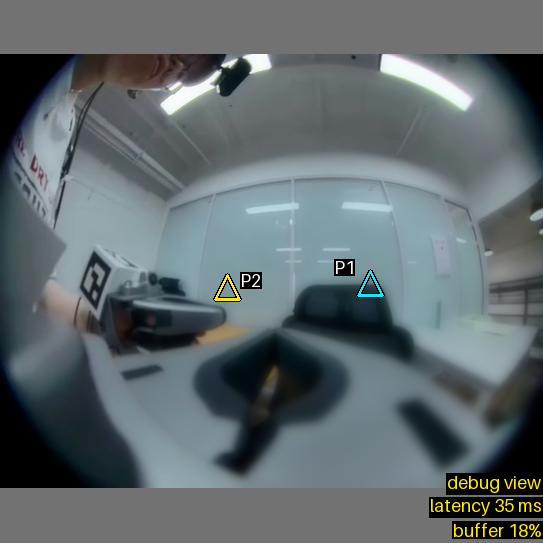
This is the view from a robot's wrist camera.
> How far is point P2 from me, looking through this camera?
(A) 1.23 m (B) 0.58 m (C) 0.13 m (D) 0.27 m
(A)
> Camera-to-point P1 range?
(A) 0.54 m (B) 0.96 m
(B)
